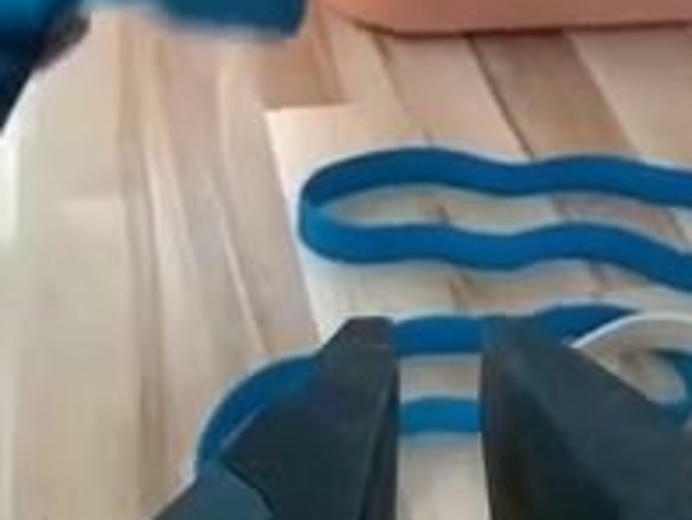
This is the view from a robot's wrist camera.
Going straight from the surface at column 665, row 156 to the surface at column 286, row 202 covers 142 millimetres.
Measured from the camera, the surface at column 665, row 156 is 414 millimetres away.
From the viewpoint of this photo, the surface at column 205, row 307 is 348 millimetres away.
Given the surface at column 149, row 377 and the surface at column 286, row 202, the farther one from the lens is the surface at column 286, row 202.
